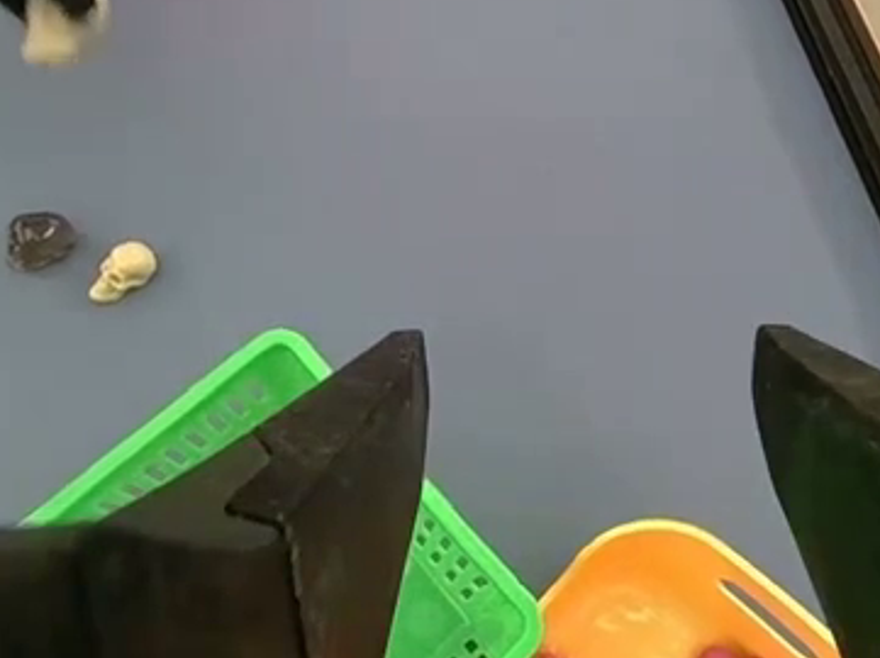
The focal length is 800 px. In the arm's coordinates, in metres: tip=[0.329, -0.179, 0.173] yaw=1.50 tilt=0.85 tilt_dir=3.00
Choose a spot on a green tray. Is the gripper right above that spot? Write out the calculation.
Green tray: at (464, 622)
Spot straight below the gripper: (507, 542)
Offset right in the image ≈ -0.013 m
Offset up in the image ≈ -0.024 m
Image right, in the arm's axes = (cos(yaw), sin(yaw)) = (cos(1.50), sin(1.50)) = (0.071, 0.997)
Image up, in the arm's axes = (-sin(yaw), cos(yaw)) = (-0.997, 0.071)
Move = offset right × image right + offset up × image up = -0.013 × (0.071, 0.997) + (-0.024) × (-0.997, 0.071) = (0.023, -0.015) m
Target = tip + move = (0.329, -0.179) + (0.023, -0.015) = (0.352, -0.194) m
Length of the move = √(0.023² + (-0.015)²) = 0.027 m
Lined up (within 0.02 m)? 0.027 ≥ 0.02, so no
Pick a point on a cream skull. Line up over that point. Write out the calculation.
Cream skull: at (130, 266)
Spot straight below the gripper: (507, 542)
Offset right in the image ≈ -0.134 m
Offset up in the image ≈ 0.088 m
Image right, in the arm's axes = (cos(yaw), sin(yaw)) = (cos(1.50), sin(1.50)) = (0.071, 0.997)
Image up, in the arm's axes = (-sin(yaw), cos(yaw)) = (-0.997, 0.071)
Move = offset right × image right + offset up × image up = -0.134 × (0.071, 0.997) + 0.088 × (-0.997, 0.071) = (-0.097, -0.127) m
Target = tip + move = (0.329, -0.179) + (-0.097, -0.127) = (0.232, -0.306) m
Length of the move = √((-0.097)² + (-0.127)²) = 0.160 m
Lined up to begin with (within 0.02 m)? 0.160 ≥ 0.02, so no
